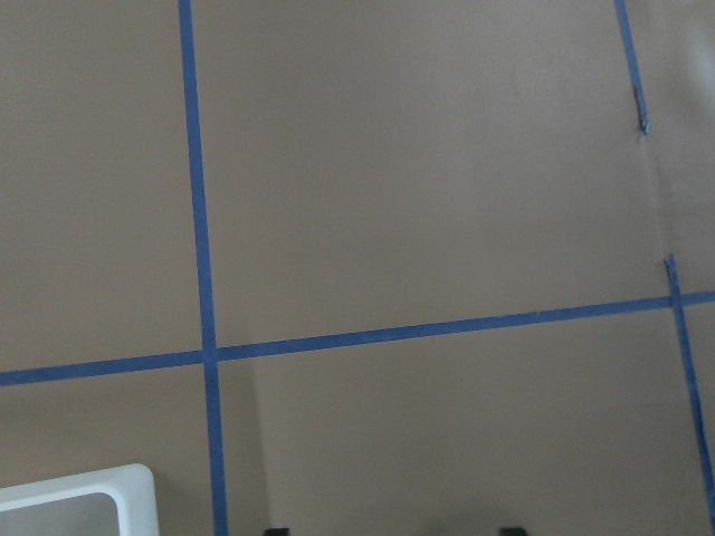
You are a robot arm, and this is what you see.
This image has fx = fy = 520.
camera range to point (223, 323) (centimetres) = 39.0
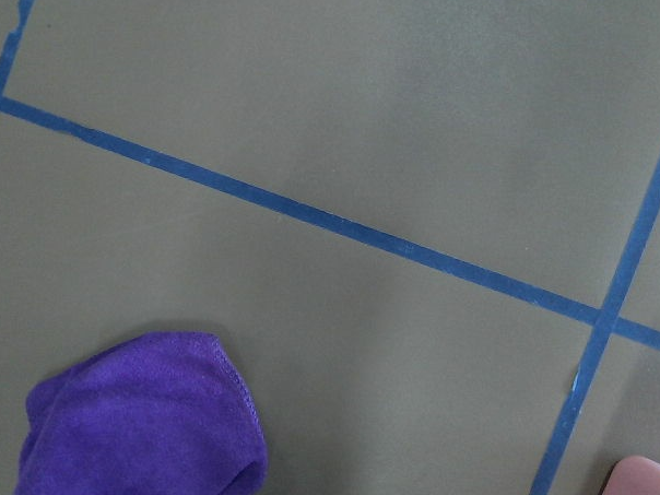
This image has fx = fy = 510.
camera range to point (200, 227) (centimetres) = 31.0
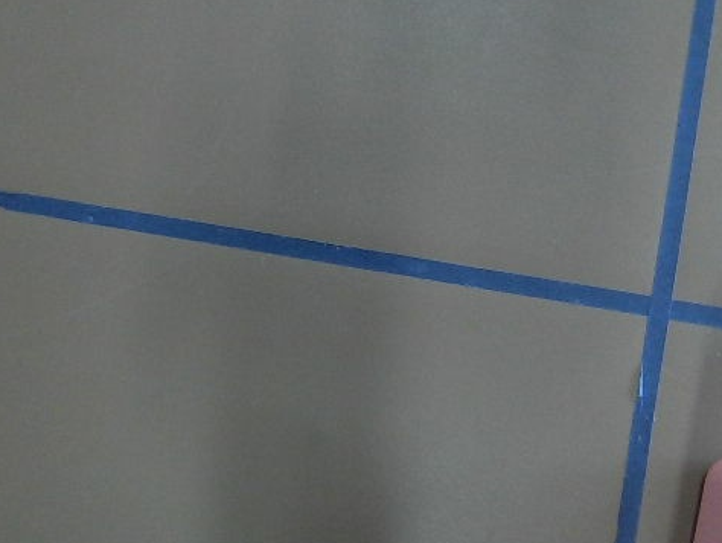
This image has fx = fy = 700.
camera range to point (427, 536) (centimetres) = 35.0
